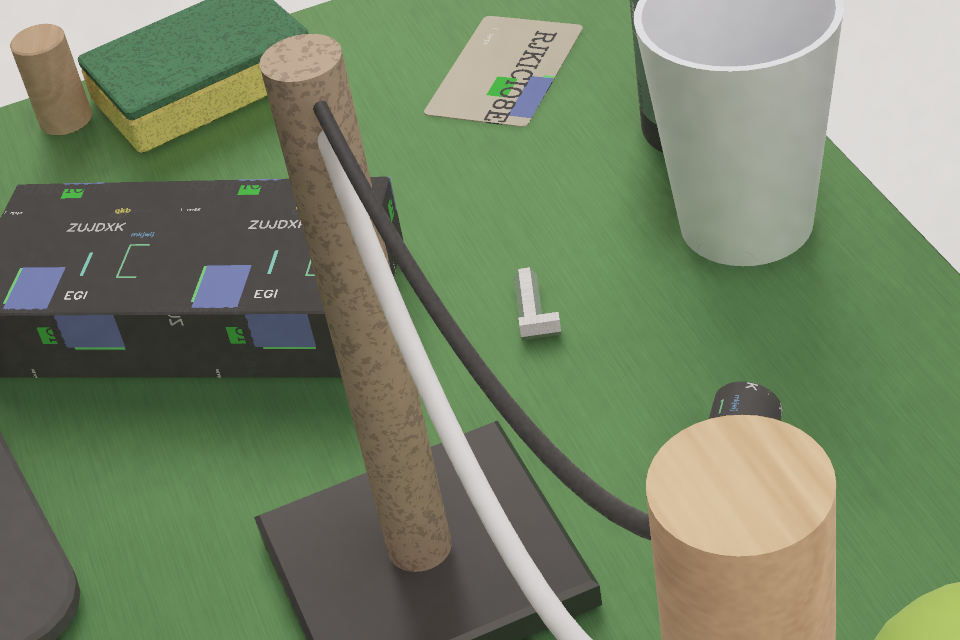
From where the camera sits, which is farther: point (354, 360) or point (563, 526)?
point (563, 526)

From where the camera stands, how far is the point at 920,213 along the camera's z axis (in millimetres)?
1706

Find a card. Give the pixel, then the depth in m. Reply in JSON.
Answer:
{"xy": [504, 71], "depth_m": 0.866}

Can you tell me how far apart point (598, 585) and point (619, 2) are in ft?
1.270

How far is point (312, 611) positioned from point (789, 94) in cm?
26.4

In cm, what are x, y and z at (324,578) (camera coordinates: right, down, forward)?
(-5.5, 9.2, 62.6)

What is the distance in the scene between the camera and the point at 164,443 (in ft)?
2.323

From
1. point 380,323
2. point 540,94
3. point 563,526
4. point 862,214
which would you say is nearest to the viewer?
point 380,323

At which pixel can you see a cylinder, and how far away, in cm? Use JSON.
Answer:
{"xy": [51, 79], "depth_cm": 85.6}

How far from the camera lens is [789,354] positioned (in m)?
0.698

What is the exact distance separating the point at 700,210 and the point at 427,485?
195 mm

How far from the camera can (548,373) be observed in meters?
0.708

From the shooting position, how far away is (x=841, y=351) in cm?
69.5

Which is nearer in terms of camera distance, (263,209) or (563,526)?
(563,526)

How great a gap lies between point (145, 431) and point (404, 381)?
18.9 centimetres

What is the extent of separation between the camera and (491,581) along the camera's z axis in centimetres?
61.4

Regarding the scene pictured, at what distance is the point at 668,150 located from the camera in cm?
71.6

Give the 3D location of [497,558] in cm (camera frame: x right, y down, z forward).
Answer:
(0.6, 8.4, 62.2)

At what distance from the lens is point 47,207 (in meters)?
0.773
